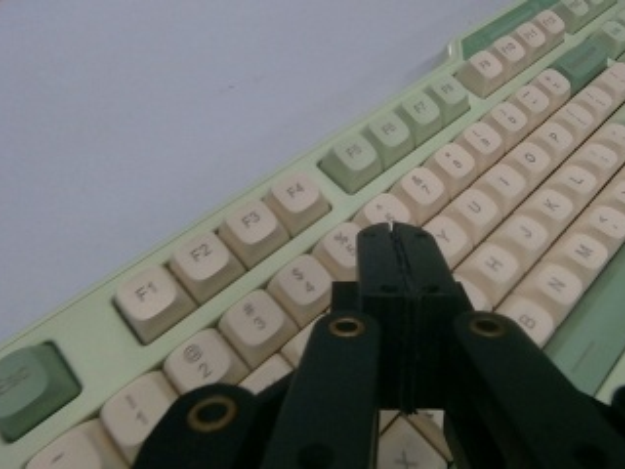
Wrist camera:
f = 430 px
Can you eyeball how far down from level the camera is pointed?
56°.

